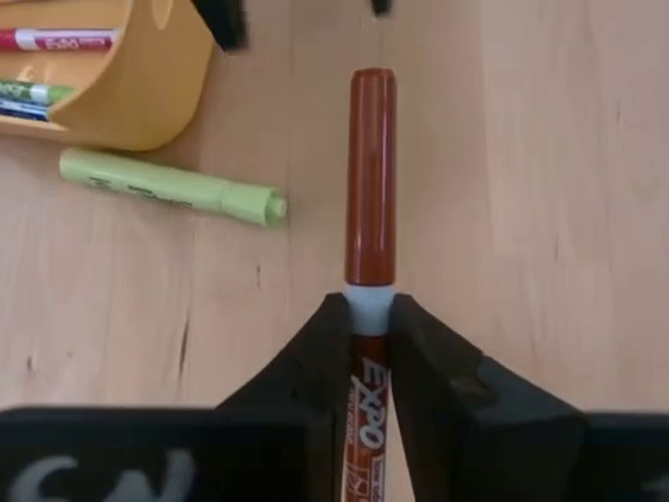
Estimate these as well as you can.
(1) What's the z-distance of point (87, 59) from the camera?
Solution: About 0.253 m from the camera.
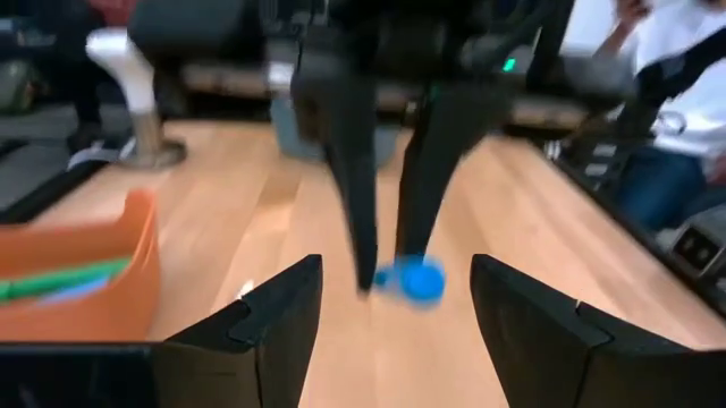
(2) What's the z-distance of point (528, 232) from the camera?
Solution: About 0.454 m from the camera.
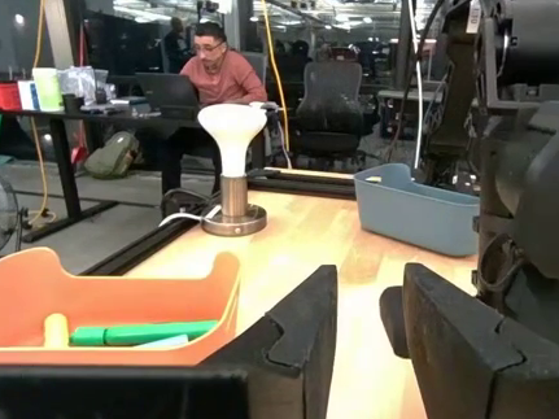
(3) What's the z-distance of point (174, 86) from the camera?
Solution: About 2.486 m from the camera.
